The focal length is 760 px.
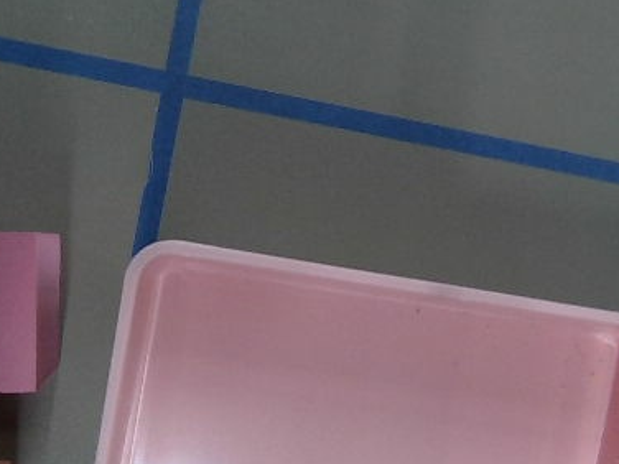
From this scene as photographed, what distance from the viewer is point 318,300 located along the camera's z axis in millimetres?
348

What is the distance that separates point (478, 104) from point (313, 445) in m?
0.174

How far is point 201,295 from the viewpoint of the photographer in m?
0.338

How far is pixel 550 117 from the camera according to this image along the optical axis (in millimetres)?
371

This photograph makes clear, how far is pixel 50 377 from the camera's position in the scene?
327mm

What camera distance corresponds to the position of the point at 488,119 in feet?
1.198

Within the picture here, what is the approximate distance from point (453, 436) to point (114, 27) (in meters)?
0.242

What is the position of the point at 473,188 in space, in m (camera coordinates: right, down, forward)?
(0.075, -0.020, 0.364)

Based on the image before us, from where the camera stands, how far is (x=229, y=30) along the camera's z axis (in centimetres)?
34.2

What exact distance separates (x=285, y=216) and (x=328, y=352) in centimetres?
6.6

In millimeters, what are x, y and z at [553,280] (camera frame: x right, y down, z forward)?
(115, 24, 372)

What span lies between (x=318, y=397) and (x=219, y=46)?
0.164 meters

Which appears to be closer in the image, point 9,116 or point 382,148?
point 9,116

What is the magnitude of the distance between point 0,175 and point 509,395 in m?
0.254

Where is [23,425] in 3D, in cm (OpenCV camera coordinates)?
(-12.7, 8.6, 32.5)

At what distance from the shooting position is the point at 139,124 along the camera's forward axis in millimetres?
335

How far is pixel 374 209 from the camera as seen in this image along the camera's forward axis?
0.355m

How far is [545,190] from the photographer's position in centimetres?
37.1

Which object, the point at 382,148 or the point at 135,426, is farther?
the point at 382,148

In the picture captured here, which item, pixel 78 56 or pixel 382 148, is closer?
pixel 78 56

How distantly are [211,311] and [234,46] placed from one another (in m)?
0.118
